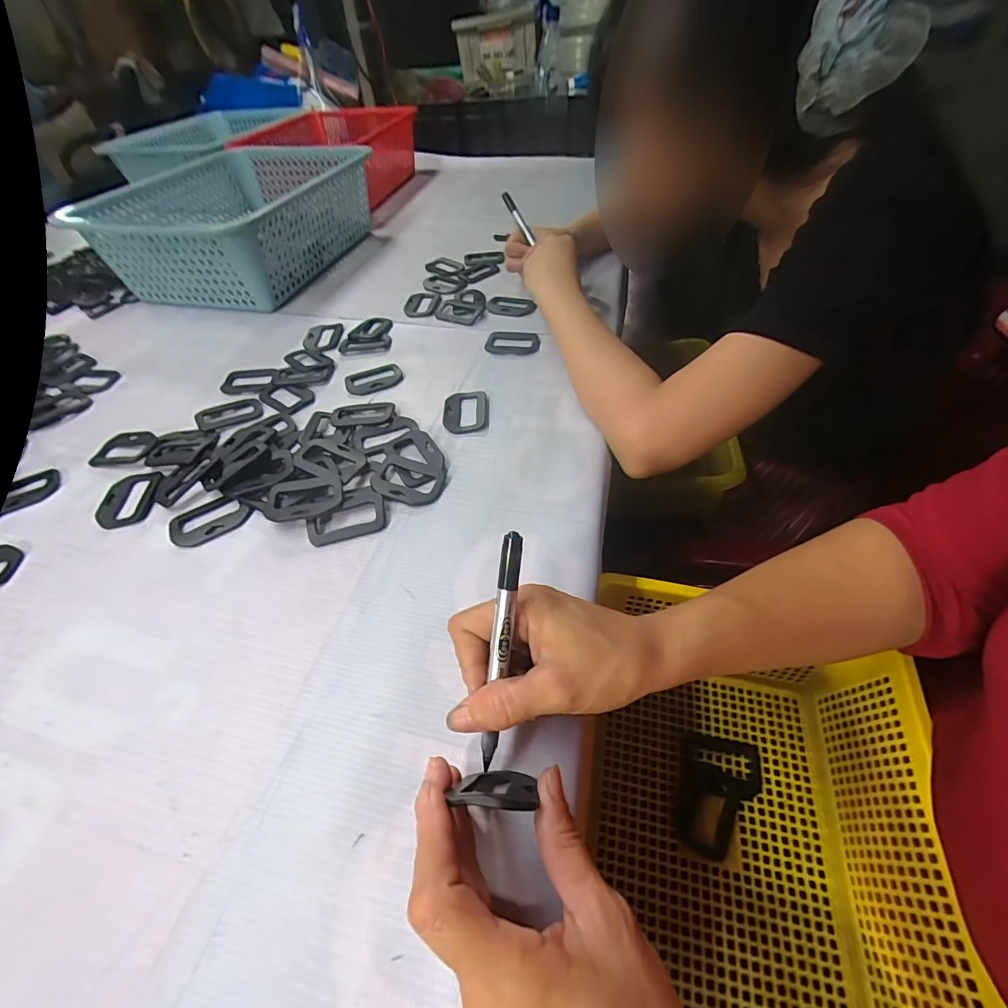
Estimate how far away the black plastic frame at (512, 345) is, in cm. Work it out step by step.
Edges: (485, 343), (540, 344)
Actual size: about 6.4 cm
Apparent size = sqrt((540 - 485)^2 + (344 - 343)^2) = 55 px
Focal length: about 450 px
Distance = focal length * actual size / apparent size = 450 * 6.4 / 55 = 52.4 cm
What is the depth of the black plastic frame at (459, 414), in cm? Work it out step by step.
Edges: (442, 413), (489, 413)
Actual size: about 4.6 cm
Apparent size = 489 - 442 = 47 px
Distance = focal length * actual size / apparent size = 450 * 4.6 / 47 = 44.0 cm
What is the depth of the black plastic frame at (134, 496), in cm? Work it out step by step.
Edges: (98, 525), (162, 473)
Actual size: about 7.1 cm
Apparent size = sqrt((162 - 98)^2 + (525 - 473)^2) = 82 px
Distance = focal length * actual size / apparent size = 450 * 7.1 / 82 = 39.0 cm
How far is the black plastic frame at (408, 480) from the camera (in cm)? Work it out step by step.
Edges: (372, 475), (443, 491)
Actual size: about 6.2 cm
Apparent size = sqrt((443 - 372)^2 + (491 - 475)^2) = 73 px
Distance = focal length * actual size / apparent size = 450 * 6.2 / 73 = 38.2 cm
